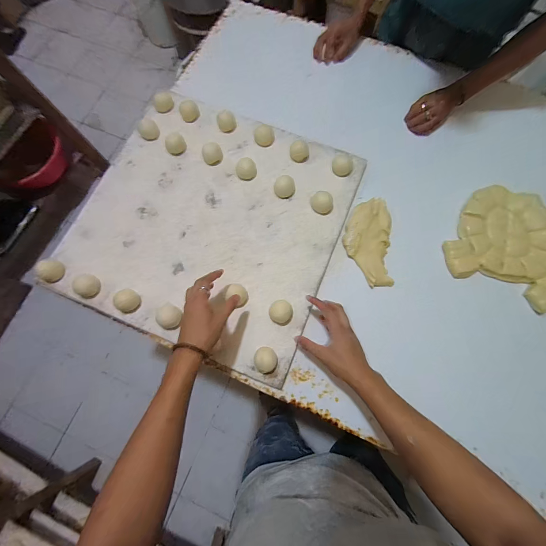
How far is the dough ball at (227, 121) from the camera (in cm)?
67.5
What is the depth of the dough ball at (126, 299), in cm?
54.8
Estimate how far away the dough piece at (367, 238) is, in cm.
60.3
